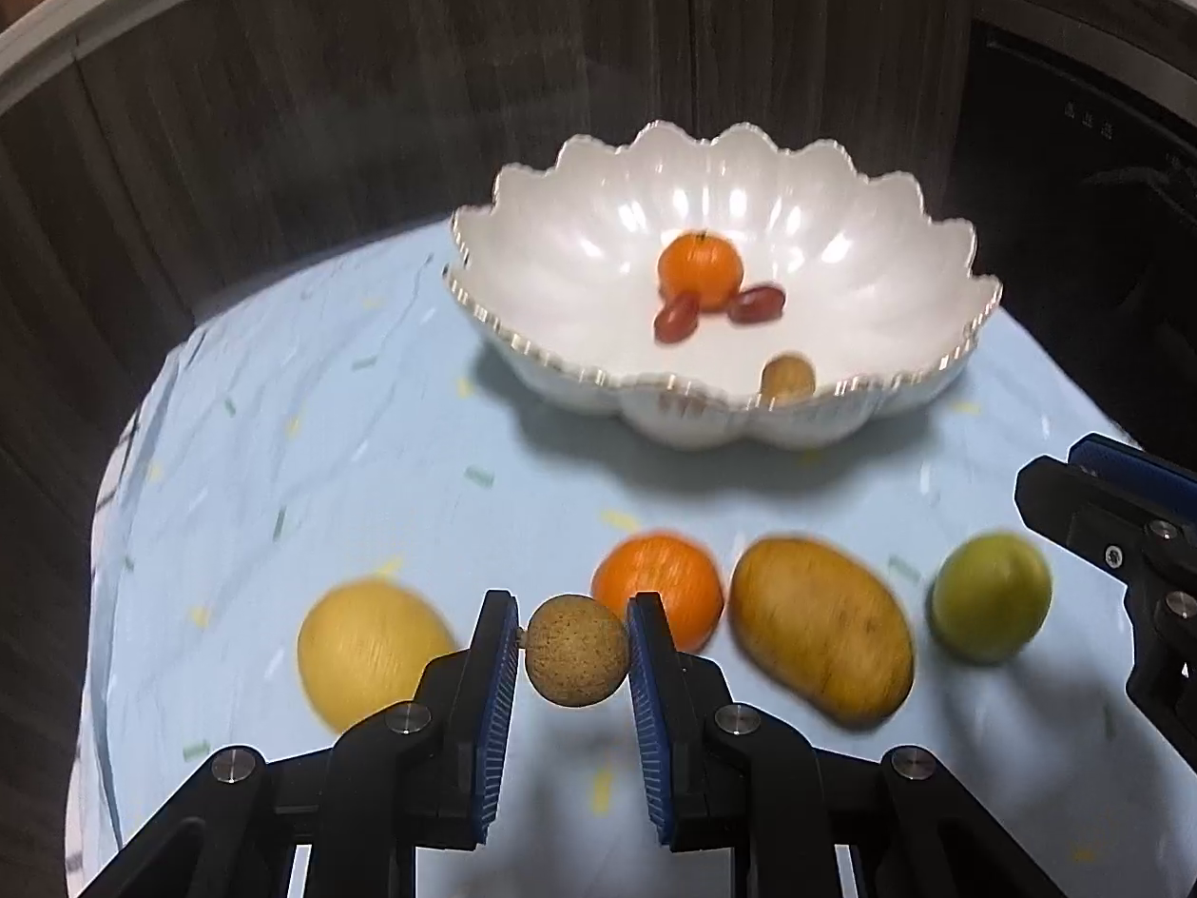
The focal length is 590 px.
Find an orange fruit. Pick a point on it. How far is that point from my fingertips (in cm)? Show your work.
Where the fingertips would meet: at (569, 613), depth ~ 13.1 cm
Orange fruit: at (665, 563), depth ~ 18.6 cm
Forward = object depth - fingertip depth = 18.6 - 13.1 = 5.5 cm
Right of the fingertips ~ 3.1 cm
Down from the fingertips ~ -0.1 cm
Distance = sqrt(forward**2 + right**2 + down**2) = sqrt(5.5**2 + 3.1**2 + (-0.1)**2) = 6.3 cm
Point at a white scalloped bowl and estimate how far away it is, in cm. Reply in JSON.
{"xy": [887, 310], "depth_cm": 29.0}
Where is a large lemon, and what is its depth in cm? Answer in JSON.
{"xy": [369, 636], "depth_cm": 15.9}
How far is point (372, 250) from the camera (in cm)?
41.4
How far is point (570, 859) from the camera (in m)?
0.152
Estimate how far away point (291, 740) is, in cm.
18.1
